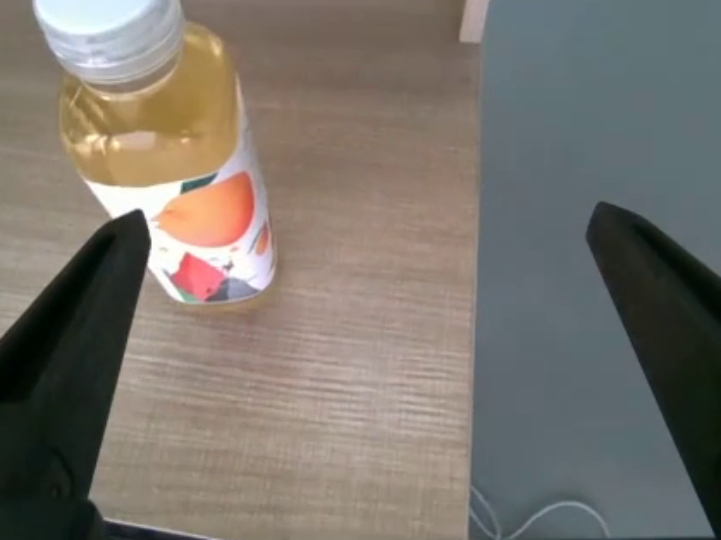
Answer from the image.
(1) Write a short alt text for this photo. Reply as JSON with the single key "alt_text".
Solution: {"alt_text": "A bottle of pale yellow liquid with a fruit-patterned label, seen from above between two black gripper fingers."}
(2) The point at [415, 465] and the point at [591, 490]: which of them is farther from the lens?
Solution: The point at [591, 490].
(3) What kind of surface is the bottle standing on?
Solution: It is standing on a brownish surface with a wood-grain look.
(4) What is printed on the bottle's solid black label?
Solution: The label isn't solid black; it is mostly white, with a colourful design that includes an orange fruit.
